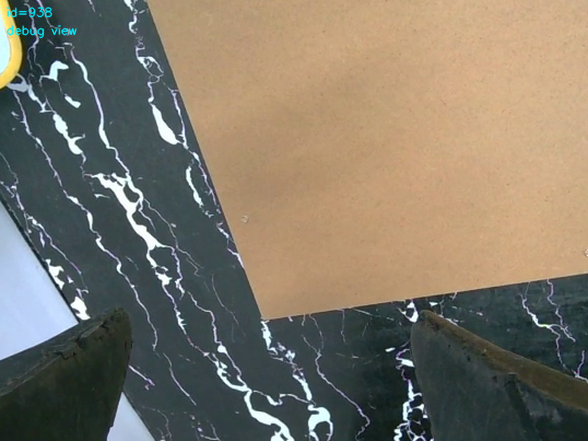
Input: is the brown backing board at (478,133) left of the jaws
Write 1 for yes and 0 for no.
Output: 0
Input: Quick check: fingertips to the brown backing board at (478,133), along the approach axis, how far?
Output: Roughly 5.0 inches
